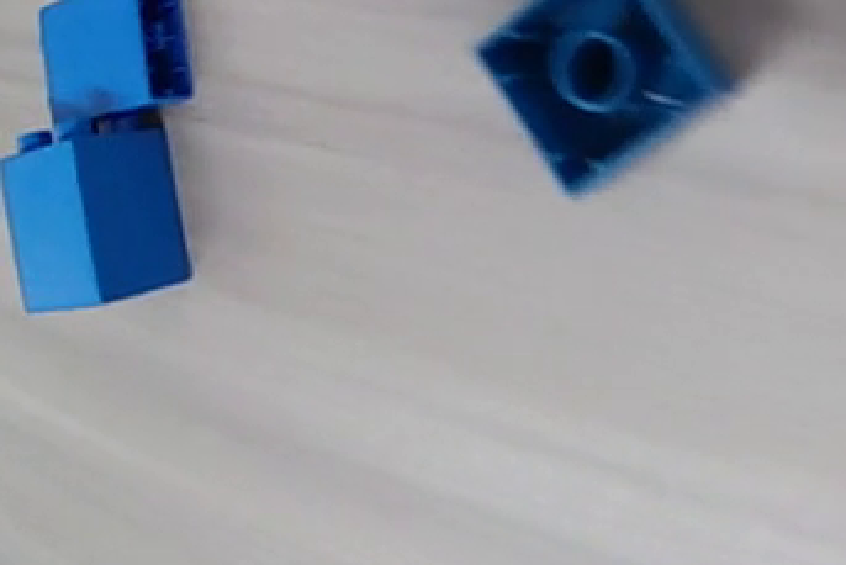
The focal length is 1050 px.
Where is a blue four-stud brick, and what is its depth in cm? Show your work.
Position in the image: (605, 67)
Edges: (522, 122), (676, 10)
Apparent size = √((676 - 522)² + (122 - 10)²) = 190 px
Real size ≈ 3.2 cm
Distance = focal length × real size / apparent size = 1050 × 3.2 / 190 = 17.7 cm
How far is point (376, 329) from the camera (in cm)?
22.3
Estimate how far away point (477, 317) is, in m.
0.211
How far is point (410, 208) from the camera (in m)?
0.214
